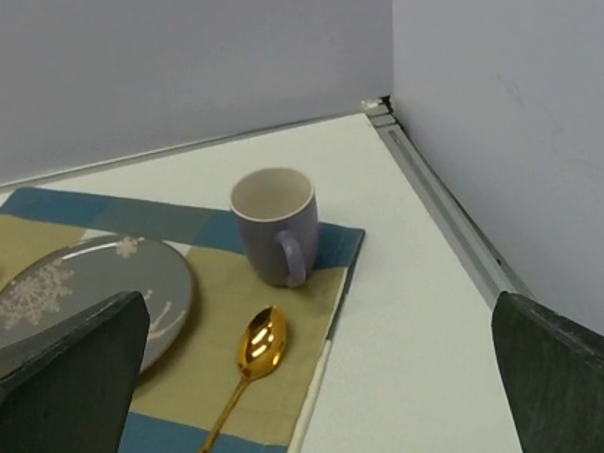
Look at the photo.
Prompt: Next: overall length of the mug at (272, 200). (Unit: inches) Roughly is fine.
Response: 5 inches or so.

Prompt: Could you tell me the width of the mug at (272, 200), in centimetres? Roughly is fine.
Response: It measures about 7 centimetres.

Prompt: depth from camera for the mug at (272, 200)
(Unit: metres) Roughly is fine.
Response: 0.58 metres from the camera.

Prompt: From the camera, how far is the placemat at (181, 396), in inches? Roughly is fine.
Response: The depth is 20 inches.

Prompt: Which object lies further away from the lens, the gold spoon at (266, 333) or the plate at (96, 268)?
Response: The plate is the farther one.

